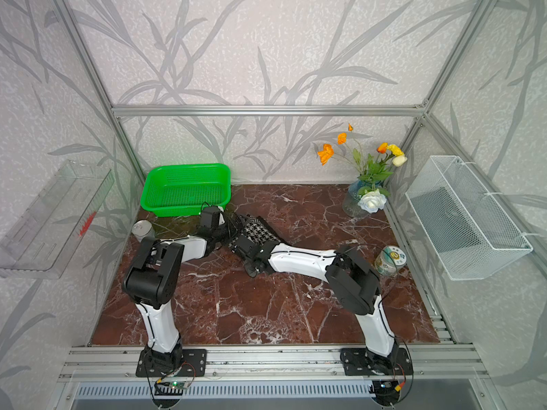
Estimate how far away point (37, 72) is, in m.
0.66
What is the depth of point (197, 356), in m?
0.76
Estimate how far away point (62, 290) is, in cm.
75.0
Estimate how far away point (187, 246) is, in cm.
63.4
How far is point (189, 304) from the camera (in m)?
0.86
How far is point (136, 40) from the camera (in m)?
0.80
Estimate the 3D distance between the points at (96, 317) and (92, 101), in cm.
76.1
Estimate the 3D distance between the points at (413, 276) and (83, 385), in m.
1.13
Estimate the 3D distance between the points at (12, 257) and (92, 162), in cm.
40.8
